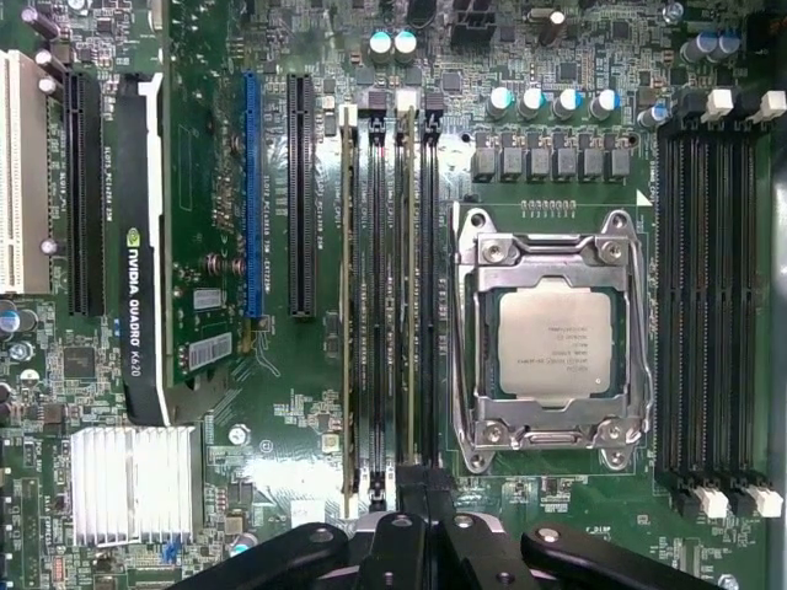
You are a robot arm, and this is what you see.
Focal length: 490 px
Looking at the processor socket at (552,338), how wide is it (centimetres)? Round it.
~4 centimetres
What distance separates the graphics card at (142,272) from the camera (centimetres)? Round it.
~12 centimetres
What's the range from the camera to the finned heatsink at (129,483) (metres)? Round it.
~0.18 metres
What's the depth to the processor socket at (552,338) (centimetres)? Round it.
~18 centimetres
